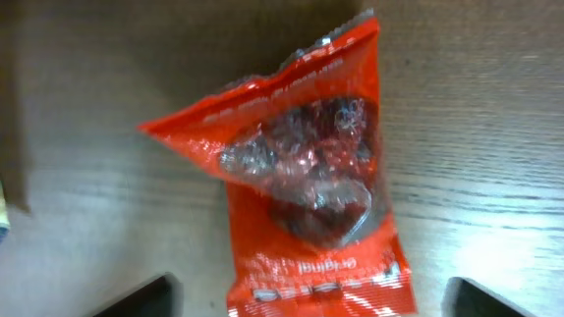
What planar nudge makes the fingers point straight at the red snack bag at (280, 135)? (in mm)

left 12; up 33

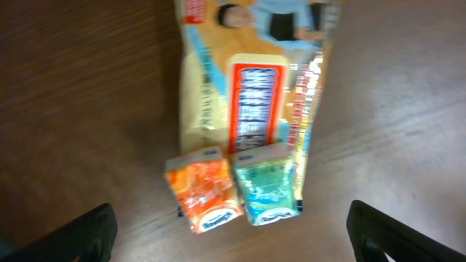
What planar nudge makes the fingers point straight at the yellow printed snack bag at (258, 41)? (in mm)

right 19; up 55

